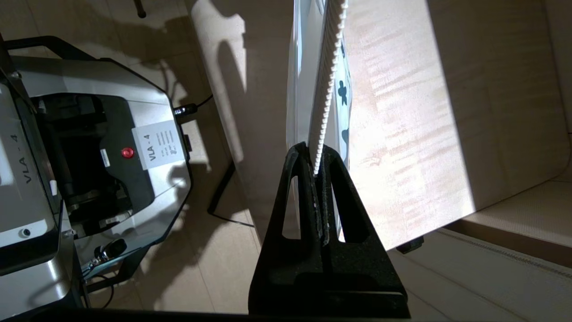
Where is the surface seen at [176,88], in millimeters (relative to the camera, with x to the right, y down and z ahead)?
(-365, -234, 943)

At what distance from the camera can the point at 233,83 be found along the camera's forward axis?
0.245 m

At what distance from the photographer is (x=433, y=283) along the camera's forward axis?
69.5 centimetres

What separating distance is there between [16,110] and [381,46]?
44.9 cm

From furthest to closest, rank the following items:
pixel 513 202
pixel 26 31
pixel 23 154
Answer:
pixel 26 31 → pixel 23 154 → pixel 513 202

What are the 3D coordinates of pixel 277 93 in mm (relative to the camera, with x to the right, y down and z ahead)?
(-9, -57, 248)

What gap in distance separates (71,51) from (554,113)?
90.7 centimetres

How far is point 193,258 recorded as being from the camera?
948mm

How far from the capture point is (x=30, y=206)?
0.345 meters

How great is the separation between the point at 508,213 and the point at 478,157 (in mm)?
61

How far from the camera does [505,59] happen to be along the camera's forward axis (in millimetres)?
307

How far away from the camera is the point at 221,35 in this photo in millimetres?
239

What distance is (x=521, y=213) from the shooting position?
266 millimetres

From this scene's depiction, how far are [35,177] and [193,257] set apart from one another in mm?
655

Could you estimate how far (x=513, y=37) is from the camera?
310 mm

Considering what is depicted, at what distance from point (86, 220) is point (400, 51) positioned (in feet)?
2.571

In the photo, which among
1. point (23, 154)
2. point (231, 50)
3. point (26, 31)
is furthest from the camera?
point (26, 31)

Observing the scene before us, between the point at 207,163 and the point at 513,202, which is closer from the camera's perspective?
the point at 513,202

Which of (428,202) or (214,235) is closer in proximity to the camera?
(428,202)

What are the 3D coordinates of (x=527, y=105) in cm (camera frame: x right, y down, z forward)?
(26.4, -6.0, 31.5)

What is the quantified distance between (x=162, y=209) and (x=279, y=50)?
1.879 ft

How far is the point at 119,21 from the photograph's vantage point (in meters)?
0.909

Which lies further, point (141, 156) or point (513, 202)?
point (141, 156)
